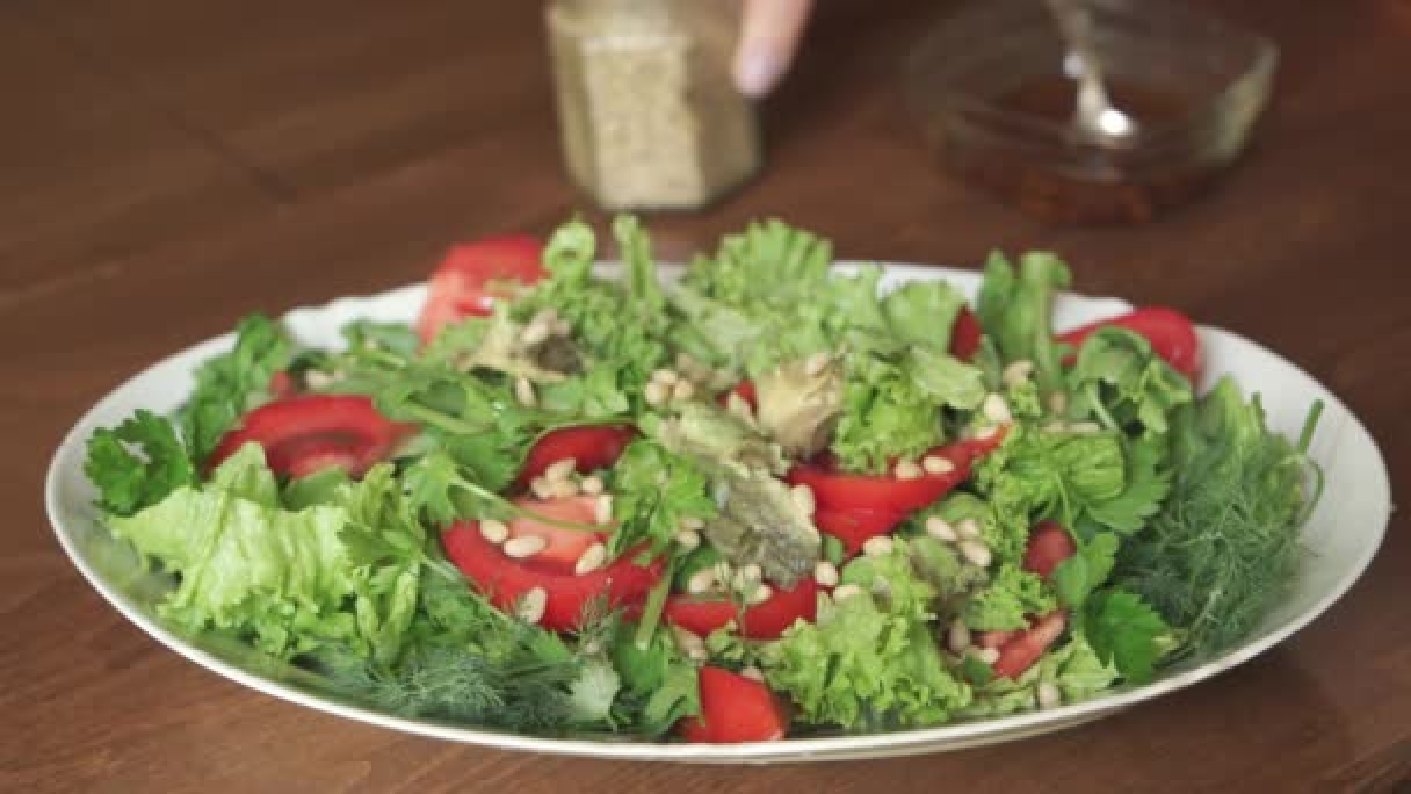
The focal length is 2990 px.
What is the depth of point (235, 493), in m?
0.774
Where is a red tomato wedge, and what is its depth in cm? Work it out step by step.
Location: (546, 576)
Edges: (446, 556), (646, 595)
Size in the image = sqrt((646 - 446)^2 + (595 - 556)^2) = 204 px
Actual size ≈ 5.2 cm
Distance from the camera = focal length * actual size / size in the image = 2990 * 5.2 / 204 = 76.2 cm
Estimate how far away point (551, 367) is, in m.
0.827
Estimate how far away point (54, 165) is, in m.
1.065
